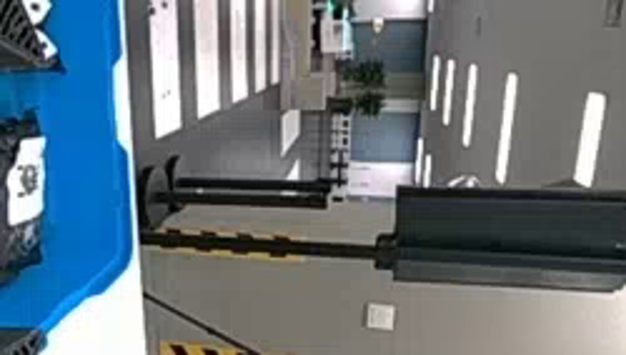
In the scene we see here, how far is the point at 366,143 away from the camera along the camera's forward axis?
29.395 feet

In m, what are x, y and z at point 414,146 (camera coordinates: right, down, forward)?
(1.549, -0.485, 8.920)

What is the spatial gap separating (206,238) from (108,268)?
1.508m

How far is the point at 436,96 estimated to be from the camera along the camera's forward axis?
343.08 inches

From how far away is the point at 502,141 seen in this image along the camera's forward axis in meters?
6.503

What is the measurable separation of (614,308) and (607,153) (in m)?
1.809

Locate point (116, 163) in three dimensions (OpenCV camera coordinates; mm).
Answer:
(-190, -13, 502)

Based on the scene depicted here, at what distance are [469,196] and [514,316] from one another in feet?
3.344

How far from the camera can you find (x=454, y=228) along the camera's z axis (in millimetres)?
1840

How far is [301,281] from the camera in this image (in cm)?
269.0

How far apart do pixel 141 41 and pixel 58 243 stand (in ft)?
7.497

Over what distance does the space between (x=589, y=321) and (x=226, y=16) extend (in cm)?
300.8

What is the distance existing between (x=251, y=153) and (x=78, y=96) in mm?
4545

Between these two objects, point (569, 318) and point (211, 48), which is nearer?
point (569, 318)

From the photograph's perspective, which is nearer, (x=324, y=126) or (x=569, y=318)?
(x=569, y=318)

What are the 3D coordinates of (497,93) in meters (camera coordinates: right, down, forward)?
(2.210, -1.022, 7.093)

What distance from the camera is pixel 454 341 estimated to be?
2663 mm

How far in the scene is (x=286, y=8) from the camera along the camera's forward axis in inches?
259.63

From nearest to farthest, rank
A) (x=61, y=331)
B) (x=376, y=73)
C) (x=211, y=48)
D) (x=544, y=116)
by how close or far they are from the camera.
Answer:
(x=61, y=331) → (x=211, y=48) → (x=544, y=116) → (x=376, y=73)

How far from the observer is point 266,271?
8.848 feet

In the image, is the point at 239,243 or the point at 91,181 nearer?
the point at 91,181

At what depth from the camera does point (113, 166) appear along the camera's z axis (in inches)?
19.71

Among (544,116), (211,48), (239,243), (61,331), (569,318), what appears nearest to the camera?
(61,331)
